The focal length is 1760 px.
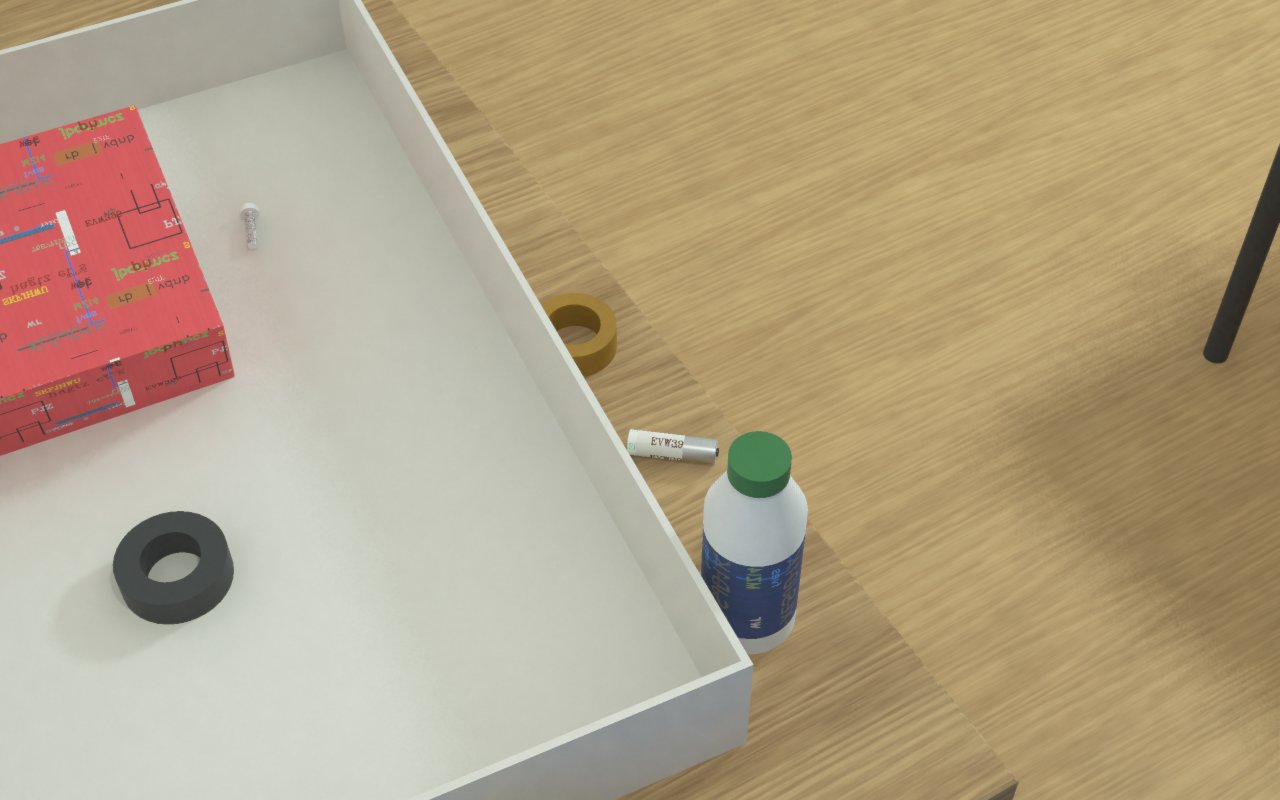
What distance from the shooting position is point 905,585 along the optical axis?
1.82 metres

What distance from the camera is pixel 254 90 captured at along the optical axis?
47.04 inches

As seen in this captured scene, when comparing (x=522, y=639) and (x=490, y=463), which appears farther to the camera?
(x=490, y=463)

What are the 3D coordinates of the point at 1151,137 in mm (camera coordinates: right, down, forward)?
(657, -337, 2263)

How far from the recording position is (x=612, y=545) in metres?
0.95

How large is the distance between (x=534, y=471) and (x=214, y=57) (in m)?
0.40

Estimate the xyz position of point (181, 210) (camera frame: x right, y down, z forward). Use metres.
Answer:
(-0.292, -0.121, 1.121)

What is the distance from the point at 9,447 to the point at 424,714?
298mm

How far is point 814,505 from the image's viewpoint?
189.1 cm

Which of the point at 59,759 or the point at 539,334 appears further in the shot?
the point at 539,334

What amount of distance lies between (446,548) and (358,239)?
0.25m

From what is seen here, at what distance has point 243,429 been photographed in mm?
1007

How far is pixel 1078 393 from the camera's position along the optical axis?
1.99 m

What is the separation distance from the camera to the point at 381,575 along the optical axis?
3.091 feet

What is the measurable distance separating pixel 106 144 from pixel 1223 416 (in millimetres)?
1358

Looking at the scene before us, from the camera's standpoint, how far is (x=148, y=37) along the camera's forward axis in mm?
1146

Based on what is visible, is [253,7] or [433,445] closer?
[433,445]
